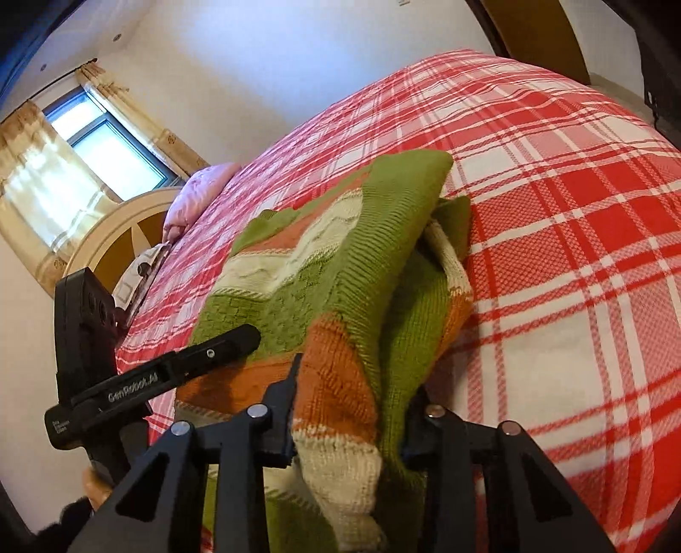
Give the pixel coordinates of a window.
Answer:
(98, 145)

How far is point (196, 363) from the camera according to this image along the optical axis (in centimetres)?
14.9

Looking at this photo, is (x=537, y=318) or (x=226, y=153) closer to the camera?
(x=537, y=318)

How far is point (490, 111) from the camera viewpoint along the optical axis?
0.657 feet

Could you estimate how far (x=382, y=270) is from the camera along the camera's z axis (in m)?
0.099

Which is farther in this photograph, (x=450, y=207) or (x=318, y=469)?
(x=450, y=207)

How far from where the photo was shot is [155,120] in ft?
4.217

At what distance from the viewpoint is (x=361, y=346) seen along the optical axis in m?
0.089

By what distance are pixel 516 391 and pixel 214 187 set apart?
4.991 feet

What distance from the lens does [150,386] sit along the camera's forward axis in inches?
4.59

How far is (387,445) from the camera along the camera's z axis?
76mm

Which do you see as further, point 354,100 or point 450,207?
point 354,100

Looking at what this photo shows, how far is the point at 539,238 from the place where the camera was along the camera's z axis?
0.356 feet

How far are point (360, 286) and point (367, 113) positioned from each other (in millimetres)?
530

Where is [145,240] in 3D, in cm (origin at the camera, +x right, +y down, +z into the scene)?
(-124.3, -33.3, 128.0)

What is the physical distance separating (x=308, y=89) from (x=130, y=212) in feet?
5.079

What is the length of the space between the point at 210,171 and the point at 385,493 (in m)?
1.738

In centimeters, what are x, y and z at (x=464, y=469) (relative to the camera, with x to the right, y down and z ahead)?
(3.1, 4.6, 5.1)

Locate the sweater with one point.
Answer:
(341, 264)
